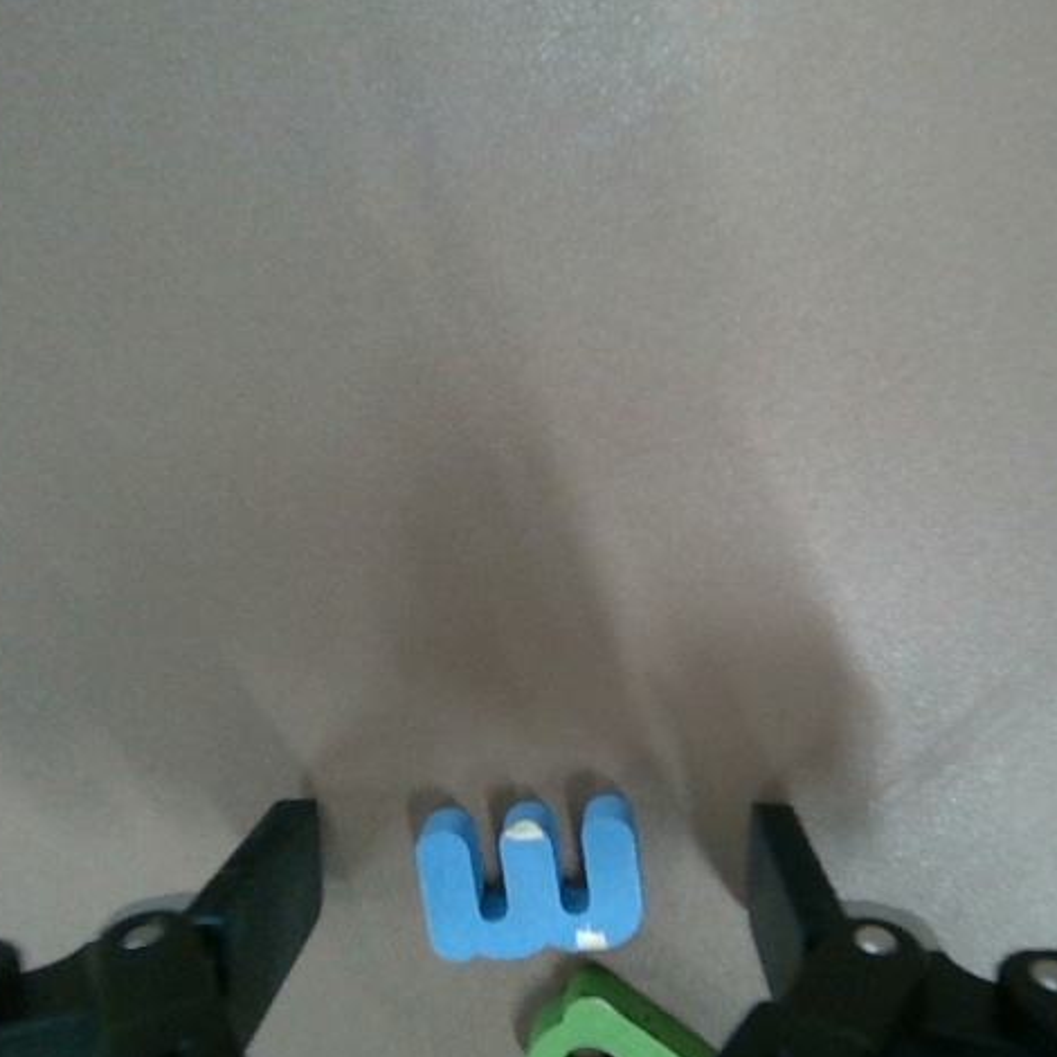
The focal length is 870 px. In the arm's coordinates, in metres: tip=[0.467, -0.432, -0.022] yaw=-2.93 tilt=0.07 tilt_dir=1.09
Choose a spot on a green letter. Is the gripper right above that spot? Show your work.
Green letter: at (612, 1035)
Going straight down, the gripper lands at: (530, 867)
Error right in the image ≈ 0.015 m
Error up in the image ≈ -0.019 m
Image right, in the arm's axes = (cos(yaw), sin(yaw)) = (cos(-2.93), sin(-2.93)) = (-0.978, -0.210)
Image up, in the arm's axes = (-sin(yaw), cos(yaw)) = (0.210, -0.978)
Move = error right * image right + error up * image up = 0.015 * (-0.978, -0.210) + (-0.019) * (0.210, -0.978) = (-0.019, 0.015) m
Target = tip + move = (0.467, -0.432) + (-0.019, 0.015) = (0.448, -0.417) m
Distance to move = sqrt((-0.019)^2 + 0.015^2) = 0.024 m
Lined up (within 0.02 m)? 0.024 >= 0.02, so no
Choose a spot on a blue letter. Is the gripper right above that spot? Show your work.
Blue letter: at (527, 882)
Going straight down, the gripper lands at: (530, 867)
Error right in the image ≈ 0.002 m
Error up in the image ≈ 0.009 m
Image right, in the arm's axes = (cos(yaw), sin(yaw)) = (cos(-2.93), sin(-2.93)) = (-0.978, -0.210)
Image up, in the arm's axes = (-sin(yaw), cos(yaw)) = (0.210, -0.978)
Move = error right * image right + error up * image up = 0.002 * (-0.978, -0.210) + 0.009 * (0.210, -0.978) = (0.000, -0.009) m
Target = tip + move = (0.467, -0.432) + (0.000, -0.009) = (0.467, -0.441) m
Distance to move = sqrt(0.000^2 + (-0.009)^2) = 0.009 m
Lined up (within 0.02 m)? 0.009 < 0.02, so yes
